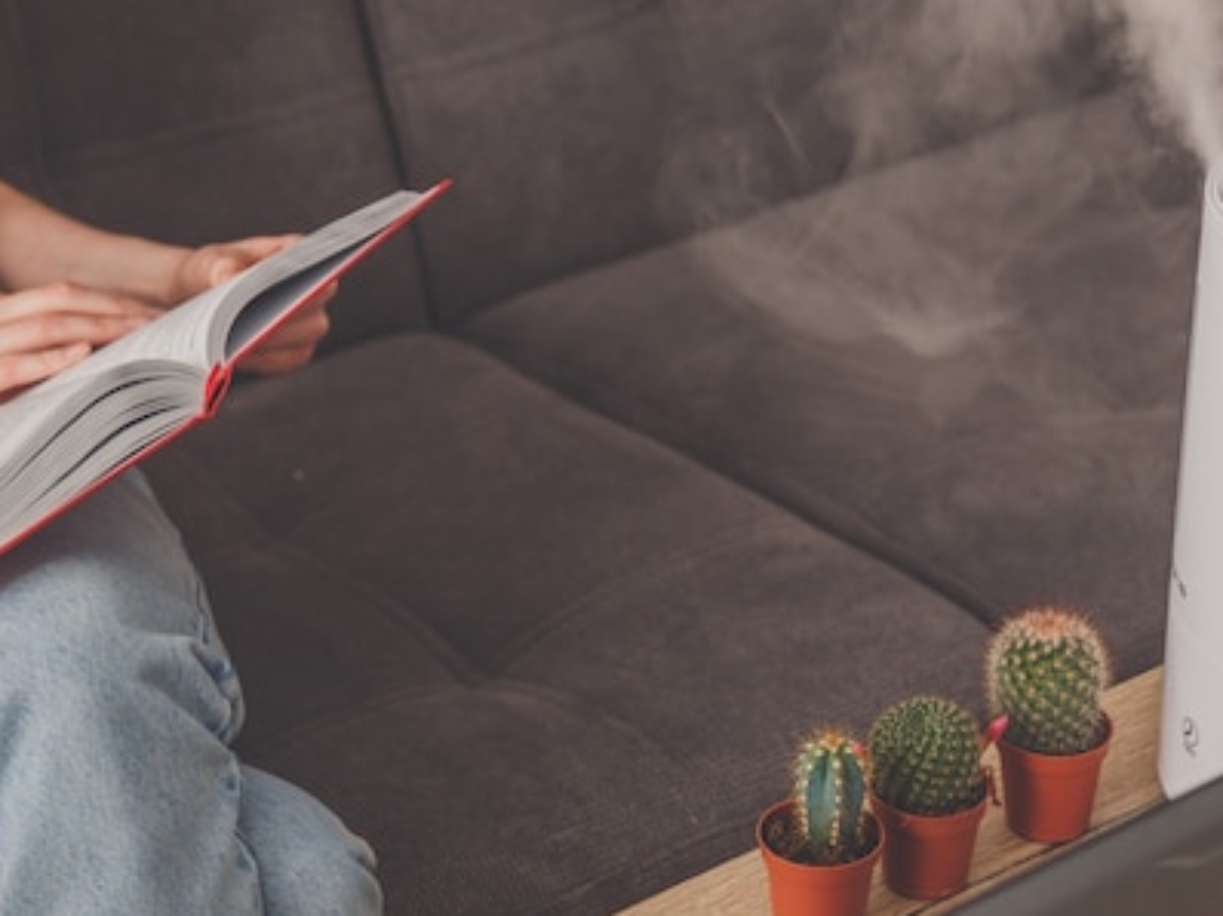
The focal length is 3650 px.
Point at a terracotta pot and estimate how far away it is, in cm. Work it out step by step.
Position in the image: (1052, 788)
Edge pixels: (1009, 816), (1110, 745)
Size in the image = √((1110 - 1009)² + (816 - 745)²) = 123 px
Real size ≈ 5.6 cm
Distance from the camera = focal length × real size / size in the image = 3650 × 5.6 / 123 = 166.2 cm
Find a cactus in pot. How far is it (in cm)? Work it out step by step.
Position in the image: (1049, 720)
Edge pixels: (1046, 607), (1052, 840)
Size in the image = √((1052 - 1046)² + (840 - 607)²) = 233 px
Real size ≈ 10.5 cm
Distance from the camera = focal length × real size / size in the image = 3650 × 10.5 / 233 = 164.5 cm
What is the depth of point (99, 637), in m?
1.62
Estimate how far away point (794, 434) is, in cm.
224.5
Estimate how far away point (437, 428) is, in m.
2.27
